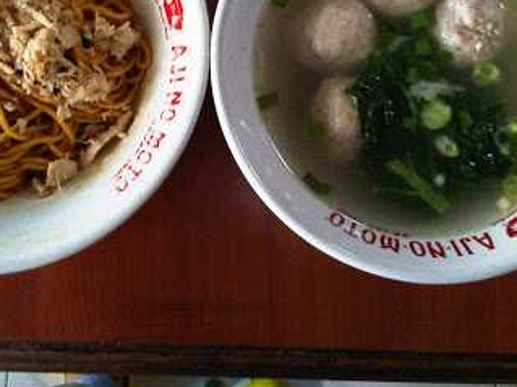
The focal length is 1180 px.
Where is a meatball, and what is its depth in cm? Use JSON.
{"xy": [333, 34], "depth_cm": 52.1}
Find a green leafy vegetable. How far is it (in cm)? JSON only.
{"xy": [423, 110], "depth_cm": 52.2}
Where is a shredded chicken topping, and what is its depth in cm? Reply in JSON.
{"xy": [21, 31], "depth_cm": 50.4}
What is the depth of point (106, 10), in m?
0.522
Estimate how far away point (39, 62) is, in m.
0.499
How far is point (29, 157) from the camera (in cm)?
51.8
